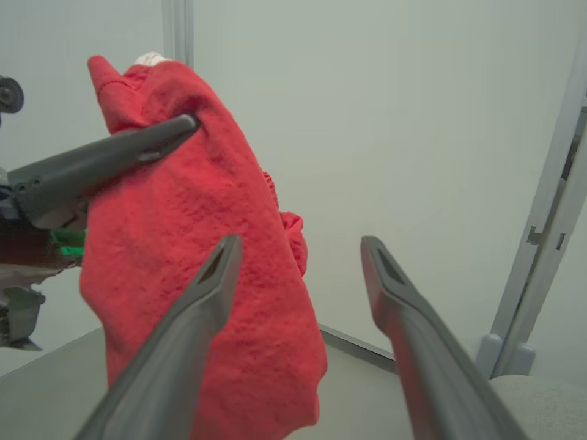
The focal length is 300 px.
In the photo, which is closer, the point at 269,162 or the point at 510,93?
the point at 510,93

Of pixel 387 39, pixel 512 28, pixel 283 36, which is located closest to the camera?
pixel 512 28

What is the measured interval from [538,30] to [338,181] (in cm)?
48.3

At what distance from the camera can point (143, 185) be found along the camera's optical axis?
5.33 inches

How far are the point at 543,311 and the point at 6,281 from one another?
2.725ft

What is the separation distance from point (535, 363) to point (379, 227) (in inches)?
17.60

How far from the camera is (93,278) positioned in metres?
0.120

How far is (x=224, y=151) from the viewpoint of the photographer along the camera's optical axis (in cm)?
13.5

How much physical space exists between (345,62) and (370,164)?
24.8cm

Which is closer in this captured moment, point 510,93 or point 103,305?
point 103,305

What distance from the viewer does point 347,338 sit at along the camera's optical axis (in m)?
0.868

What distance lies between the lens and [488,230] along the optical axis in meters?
0.638

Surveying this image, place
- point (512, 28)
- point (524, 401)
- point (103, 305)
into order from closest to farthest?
point (103, 305) < point (524, 401) < point (512, 28)

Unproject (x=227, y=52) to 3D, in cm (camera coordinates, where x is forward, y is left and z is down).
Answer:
(85.6, 19.2, -48.6)

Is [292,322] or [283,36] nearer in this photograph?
[292,322]

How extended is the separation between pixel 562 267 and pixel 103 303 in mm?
772

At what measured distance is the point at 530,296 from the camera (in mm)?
625

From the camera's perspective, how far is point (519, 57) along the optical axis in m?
0.548

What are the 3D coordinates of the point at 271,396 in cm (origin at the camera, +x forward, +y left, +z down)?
(12.5, 0.9, 7.5)

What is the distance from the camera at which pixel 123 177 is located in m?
0.137

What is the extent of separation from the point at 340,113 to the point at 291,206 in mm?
285

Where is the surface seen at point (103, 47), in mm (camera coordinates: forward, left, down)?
(687, 453, -411)

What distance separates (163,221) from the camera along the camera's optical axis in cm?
12.3
